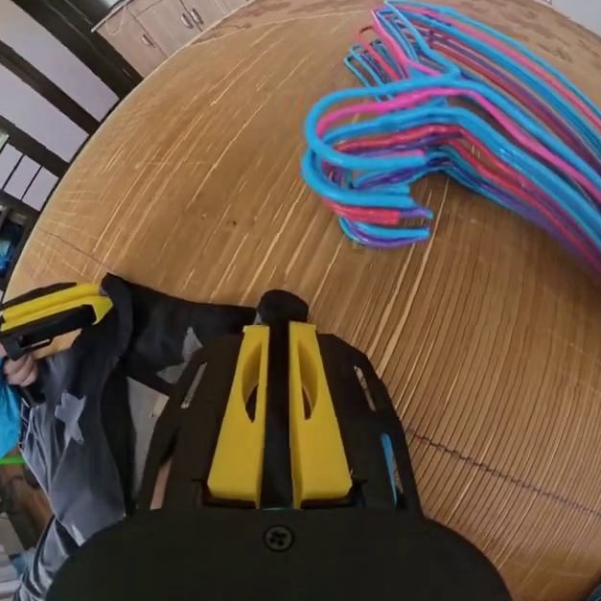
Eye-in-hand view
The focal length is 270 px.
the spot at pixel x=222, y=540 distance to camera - 4 cm
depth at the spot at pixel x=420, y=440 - 22 cm
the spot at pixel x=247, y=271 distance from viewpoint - 32 cm
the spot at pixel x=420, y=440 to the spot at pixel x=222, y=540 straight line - 23 cm
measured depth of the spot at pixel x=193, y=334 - 29 cm
